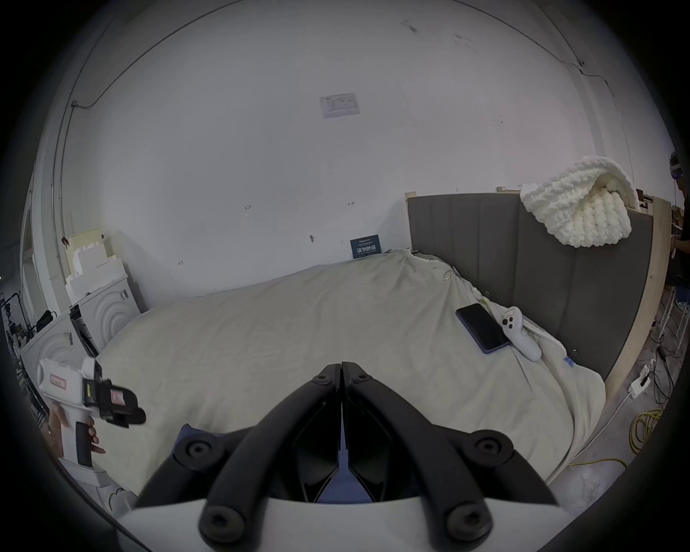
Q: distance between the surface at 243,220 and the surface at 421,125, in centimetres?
Approx. 127.3 cm
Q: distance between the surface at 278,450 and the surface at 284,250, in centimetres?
Approx. 122.6 cm
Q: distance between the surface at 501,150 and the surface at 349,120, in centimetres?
Approx. 119.1 cm
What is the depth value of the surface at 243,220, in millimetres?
Approx. 1115 mm
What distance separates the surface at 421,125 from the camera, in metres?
Approx. 1.009 m
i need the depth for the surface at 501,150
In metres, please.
Approx. 1.069 m
